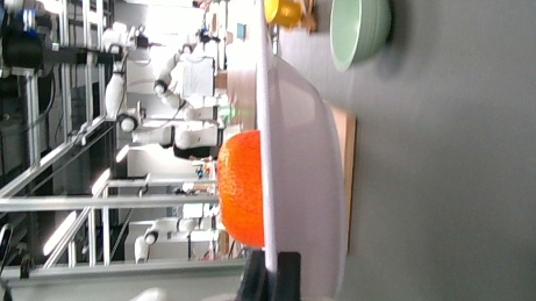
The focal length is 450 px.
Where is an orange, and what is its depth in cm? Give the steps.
Pixel: (238, 162)
Opposite edges: (237, 134), (242, 242)
Apparent span = √((242 - 237)² + (242 - 134)²) = 108 px
True span ≈ 5.8 cm
Distance from the camera = focal length × true span / apparent span = 450 × 5.8 / 108 = 24.2 cm
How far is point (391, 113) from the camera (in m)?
0.59
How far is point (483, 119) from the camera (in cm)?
39.9
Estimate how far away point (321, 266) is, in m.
0.18
